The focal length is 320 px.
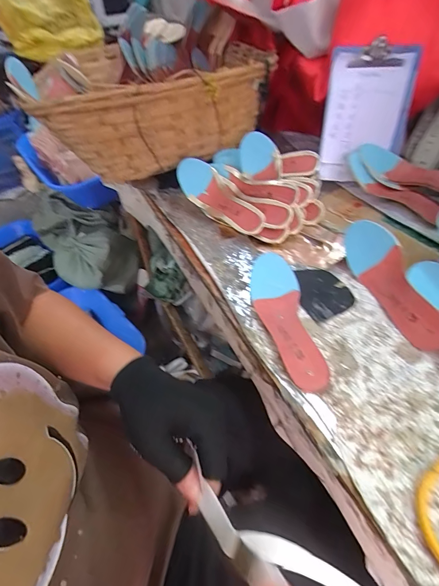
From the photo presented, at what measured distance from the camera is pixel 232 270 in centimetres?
52.7

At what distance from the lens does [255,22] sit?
2.469ft

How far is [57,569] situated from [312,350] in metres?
0.323

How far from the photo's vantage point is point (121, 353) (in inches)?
12.57

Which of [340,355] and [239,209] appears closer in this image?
[340,355]

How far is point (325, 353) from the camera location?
40.8 centimetres

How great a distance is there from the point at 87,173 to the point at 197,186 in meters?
0.733

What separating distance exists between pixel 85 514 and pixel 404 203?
638 millimetres

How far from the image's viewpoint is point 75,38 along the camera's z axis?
200.3cm

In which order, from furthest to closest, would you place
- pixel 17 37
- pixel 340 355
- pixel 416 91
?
pixel 17 37, pixel 416 91, pixel 340 355

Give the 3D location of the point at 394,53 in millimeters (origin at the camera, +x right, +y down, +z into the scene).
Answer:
(279, -382, 512)

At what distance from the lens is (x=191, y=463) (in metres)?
0.270

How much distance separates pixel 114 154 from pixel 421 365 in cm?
60.2

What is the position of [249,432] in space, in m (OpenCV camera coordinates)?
(0.041, 0.188, 0.433)

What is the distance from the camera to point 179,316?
1234mm

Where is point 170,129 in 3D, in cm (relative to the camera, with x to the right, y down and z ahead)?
(-9.0, -30.0, 58.9)

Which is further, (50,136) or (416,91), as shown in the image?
(50,136)

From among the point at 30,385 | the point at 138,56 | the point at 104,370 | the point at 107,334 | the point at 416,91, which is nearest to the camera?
the point at 30,385

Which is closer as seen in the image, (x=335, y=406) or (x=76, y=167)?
(x=335, y=406)

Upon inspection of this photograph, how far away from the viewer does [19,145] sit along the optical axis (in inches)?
52.50

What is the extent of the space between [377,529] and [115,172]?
0.671 metres

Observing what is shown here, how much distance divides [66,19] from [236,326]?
250.8cm

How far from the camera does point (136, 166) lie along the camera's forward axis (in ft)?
2.098
